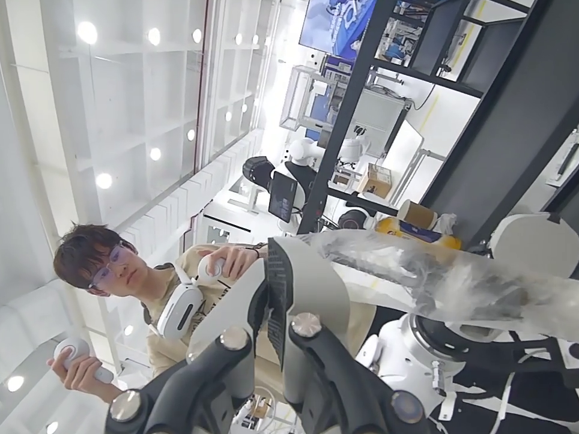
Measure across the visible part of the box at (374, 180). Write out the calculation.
Real size ~ 15.7 cm
Edge pixels: (363, 177), (391, 186)
Size in the image = sqrt((391 - 363)**2 + (186 - 177)**2) = 29 px
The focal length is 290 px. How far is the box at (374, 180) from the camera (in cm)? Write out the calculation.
Depth = focal length * real size / size in the image = 290 * 15.7 / 29 = 157.0 cm
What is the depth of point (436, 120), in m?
2.32
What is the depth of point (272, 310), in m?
0.11
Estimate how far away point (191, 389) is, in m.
0.07
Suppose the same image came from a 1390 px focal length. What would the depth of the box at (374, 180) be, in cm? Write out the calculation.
Depth = focal length * real size / size in the image = 1390 * 15.7 / 29 = 752.5 cm
